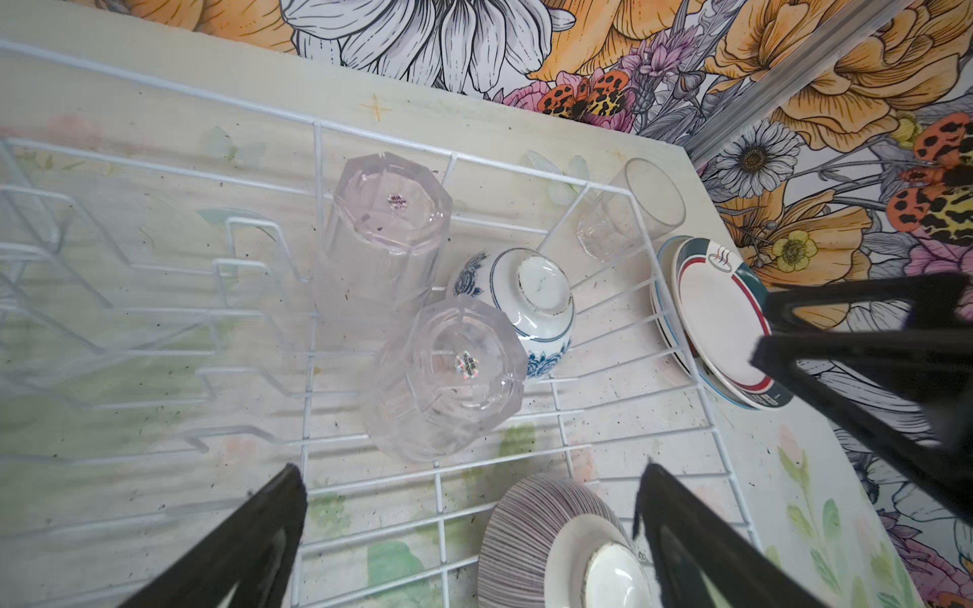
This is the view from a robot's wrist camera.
### How far are the gripper fingertips from the blue-and-white floral bowl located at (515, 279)?
6.6 inches

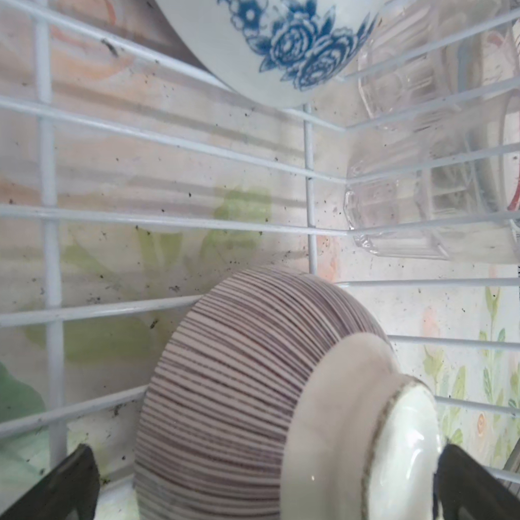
### How far are the gripper fingertips from the blue-and-white floral bowl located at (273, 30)?
4.9 inches

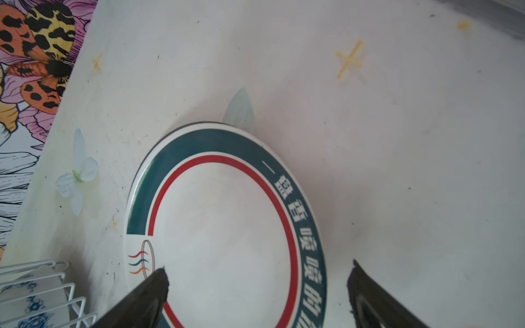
### How far are the gripper fingertips from the small logo located at (145, 255)?
5.2 inches

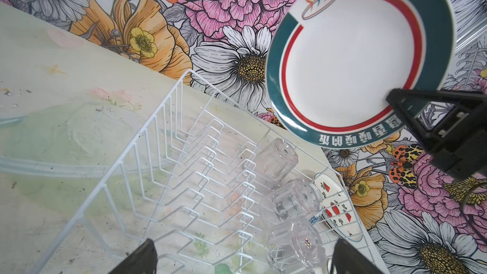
### How far are the gripper fingertips from the dish rack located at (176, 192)?
9.8 inches

